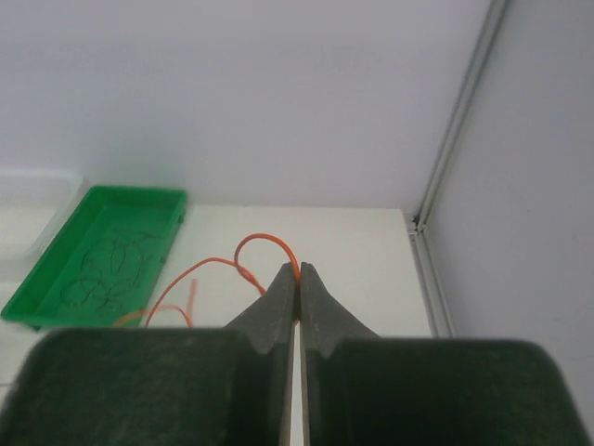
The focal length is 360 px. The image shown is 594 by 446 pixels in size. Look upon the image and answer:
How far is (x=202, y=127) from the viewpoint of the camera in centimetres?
78.4

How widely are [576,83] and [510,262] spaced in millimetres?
266

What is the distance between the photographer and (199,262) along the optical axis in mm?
832

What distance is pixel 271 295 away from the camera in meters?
0.10

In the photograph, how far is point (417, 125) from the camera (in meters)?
0.78

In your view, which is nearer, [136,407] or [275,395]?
[136,407]

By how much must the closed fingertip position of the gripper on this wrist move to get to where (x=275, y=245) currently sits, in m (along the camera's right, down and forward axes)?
(-0.057, 0.037, 0.732)

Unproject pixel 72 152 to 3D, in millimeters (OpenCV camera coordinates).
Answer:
(-525, -163, 829)

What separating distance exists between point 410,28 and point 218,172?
1.670 ft

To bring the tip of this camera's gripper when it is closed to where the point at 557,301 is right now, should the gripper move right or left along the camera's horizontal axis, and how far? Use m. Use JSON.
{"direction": "right", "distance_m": 0.338}

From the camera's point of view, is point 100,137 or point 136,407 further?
point 100,137

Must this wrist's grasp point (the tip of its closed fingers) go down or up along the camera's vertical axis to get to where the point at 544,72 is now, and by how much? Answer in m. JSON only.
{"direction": "up", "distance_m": 0.230}

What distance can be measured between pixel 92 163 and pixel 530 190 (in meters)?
0.90

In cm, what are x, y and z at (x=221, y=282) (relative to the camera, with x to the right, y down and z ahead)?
(-17.2, 13.0, 79.9)

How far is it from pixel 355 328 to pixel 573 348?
19.69 inches

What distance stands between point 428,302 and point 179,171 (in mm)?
654

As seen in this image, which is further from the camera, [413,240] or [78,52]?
[413,240]

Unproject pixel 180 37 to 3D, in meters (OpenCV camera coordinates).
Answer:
(-0.215, -0.335, 0.649)

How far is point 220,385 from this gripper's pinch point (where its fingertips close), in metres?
0.12

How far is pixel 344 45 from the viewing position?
0.66 metres

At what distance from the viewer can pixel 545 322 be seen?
0.49 metres

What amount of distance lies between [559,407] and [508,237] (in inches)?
24.85

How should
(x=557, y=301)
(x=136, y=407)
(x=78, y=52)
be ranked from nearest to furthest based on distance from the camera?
1. (x=136, y=407)
2. (x=557, y=301)
3. (x=78, y=52)

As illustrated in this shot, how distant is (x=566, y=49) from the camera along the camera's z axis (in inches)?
18.38

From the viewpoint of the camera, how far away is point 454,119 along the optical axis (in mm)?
751

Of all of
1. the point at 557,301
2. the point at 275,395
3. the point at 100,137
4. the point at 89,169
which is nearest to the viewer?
the point at 275,395

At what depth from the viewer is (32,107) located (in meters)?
0.75
